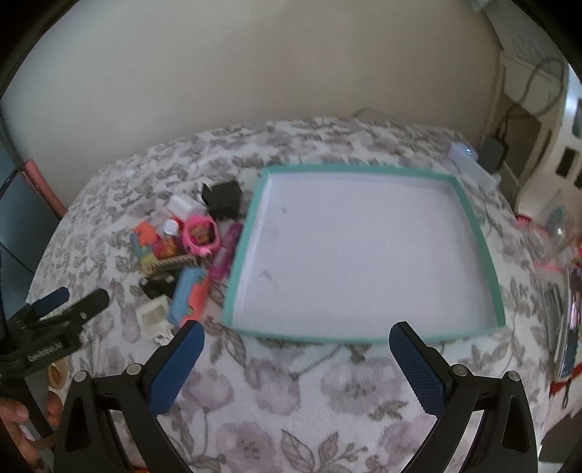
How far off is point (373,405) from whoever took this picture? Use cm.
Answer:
16.6
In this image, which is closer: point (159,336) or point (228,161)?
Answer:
point (159,336)
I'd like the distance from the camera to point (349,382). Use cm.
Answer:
18.3
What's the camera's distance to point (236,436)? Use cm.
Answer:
16.3
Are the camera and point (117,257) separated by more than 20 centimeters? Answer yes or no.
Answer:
yes
